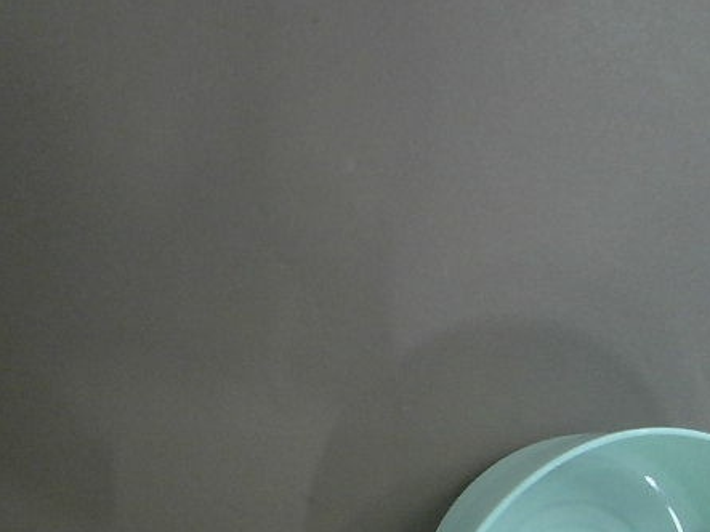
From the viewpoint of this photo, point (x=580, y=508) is 21.9 centimetres away.
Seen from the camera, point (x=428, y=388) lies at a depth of 21.6 centimetres.
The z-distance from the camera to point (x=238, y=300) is 20.7 centimetres.
